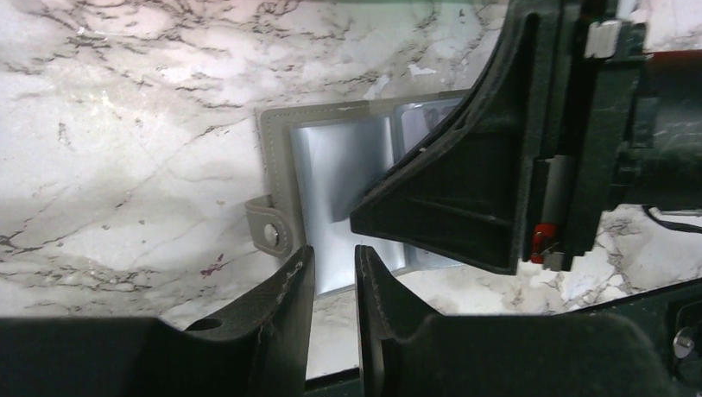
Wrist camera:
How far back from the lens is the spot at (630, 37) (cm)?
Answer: 9.9
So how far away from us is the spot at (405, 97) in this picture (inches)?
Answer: 8.5
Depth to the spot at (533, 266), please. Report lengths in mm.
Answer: 267
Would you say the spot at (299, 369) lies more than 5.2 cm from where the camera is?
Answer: yes
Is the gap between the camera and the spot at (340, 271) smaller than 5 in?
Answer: no
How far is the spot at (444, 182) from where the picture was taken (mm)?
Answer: 156
